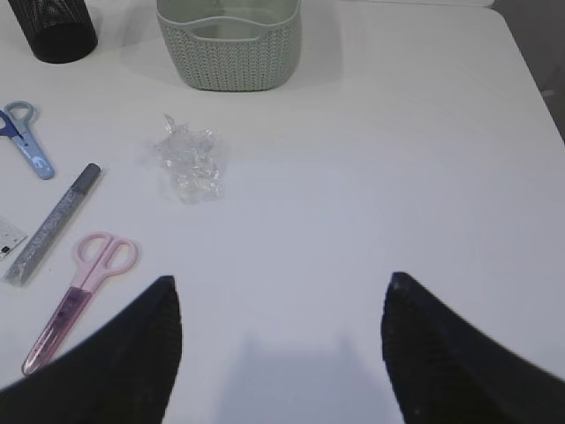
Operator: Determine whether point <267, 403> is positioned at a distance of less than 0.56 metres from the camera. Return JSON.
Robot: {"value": true}
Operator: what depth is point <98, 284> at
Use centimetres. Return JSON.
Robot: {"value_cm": 35.7}
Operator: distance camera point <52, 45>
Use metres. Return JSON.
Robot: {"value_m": 0.521}
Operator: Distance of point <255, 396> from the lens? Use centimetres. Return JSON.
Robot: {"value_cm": 31.1}
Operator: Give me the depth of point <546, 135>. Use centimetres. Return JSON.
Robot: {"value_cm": 47.6}
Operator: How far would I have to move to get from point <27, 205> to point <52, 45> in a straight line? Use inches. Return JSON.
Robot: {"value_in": 8.8}
